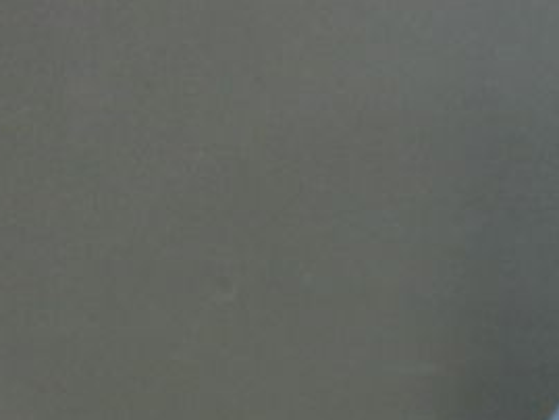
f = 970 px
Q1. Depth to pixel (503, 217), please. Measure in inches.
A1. roughly 9.5 inches

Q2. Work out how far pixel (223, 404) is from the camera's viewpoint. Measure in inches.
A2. roughly 8.9 inches

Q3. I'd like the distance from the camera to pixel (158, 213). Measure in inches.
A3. roughly 9.0 inches

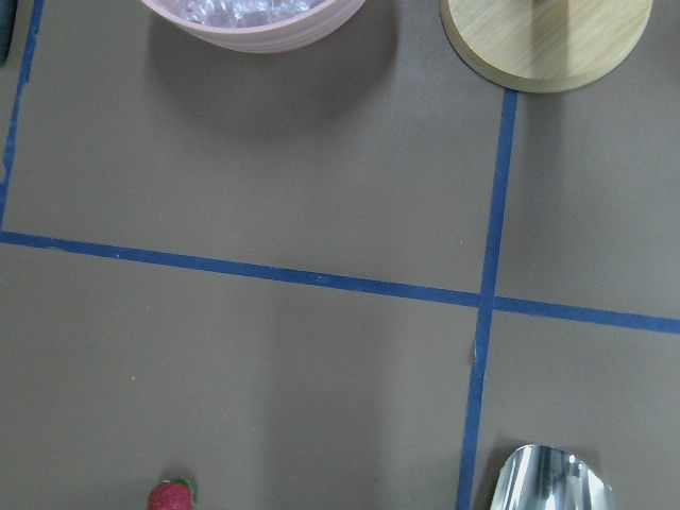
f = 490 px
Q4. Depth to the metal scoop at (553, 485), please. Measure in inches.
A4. roughly 12.9 inches

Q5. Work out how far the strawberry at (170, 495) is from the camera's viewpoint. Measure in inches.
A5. roughly 13.9 inches

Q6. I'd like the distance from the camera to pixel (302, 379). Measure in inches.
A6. roughly 14.5 inches

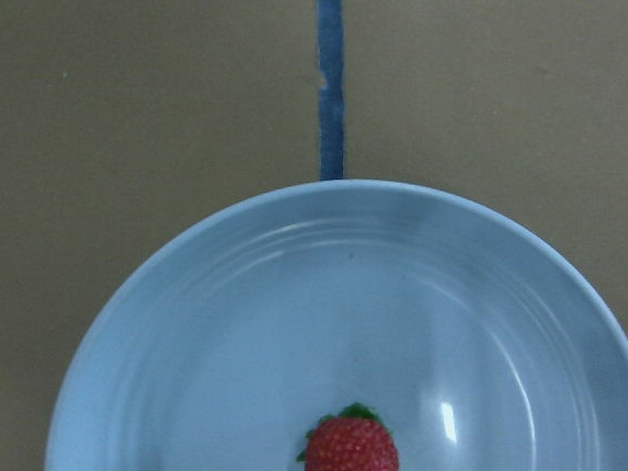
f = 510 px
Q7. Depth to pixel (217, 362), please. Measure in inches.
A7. roughly 7.2 inches

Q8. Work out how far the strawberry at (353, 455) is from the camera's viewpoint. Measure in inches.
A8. roughly 7.0 inches

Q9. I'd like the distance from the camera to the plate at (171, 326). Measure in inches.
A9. roughly 6.9 inches

